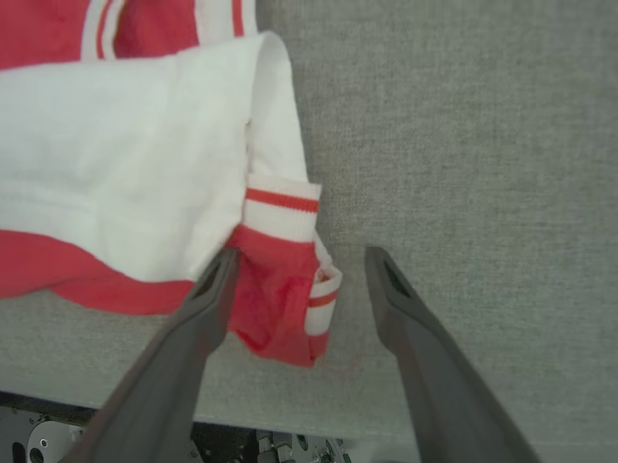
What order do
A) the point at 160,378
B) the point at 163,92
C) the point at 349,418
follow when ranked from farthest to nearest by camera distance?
the point at 349,418, the point at 163,92, the point at 160,378

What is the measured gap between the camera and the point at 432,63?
10.1 centimetres

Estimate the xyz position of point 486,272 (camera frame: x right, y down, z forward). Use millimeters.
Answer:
(56, 13, 103)

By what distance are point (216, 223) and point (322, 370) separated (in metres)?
0.066

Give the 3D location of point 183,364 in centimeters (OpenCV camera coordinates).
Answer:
(-2.6, 2.8, 6.4)

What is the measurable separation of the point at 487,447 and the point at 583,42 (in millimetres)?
117

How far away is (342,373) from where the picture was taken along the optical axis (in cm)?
11.5

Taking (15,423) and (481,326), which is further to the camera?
(15,423)

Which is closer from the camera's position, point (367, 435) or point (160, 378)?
point (160, 378)

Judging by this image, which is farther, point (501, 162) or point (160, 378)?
point (501, 162)

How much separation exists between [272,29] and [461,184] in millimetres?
79

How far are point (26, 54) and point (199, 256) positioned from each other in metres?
0.100

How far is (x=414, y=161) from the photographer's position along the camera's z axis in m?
0.103

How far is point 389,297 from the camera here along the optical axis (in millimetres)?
84

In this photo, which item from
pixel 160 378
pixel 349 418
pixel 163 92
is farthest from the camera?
pixel 349 418

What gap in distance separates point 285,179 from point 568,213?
0.287 ft

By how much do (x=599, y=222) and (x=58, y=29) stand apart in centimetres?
18.9

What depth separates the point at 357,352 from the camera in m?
0.113

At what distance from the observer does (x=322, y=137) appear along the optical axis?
0.343 feet

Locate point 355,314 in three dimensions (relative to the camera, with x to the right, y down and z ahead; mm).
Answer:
(16, 28, 110)

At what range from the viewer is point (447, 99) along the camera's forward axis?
0.101 metres

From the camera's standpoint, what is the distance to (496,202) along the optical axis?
102mm

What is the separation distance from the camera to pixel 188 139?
85mm
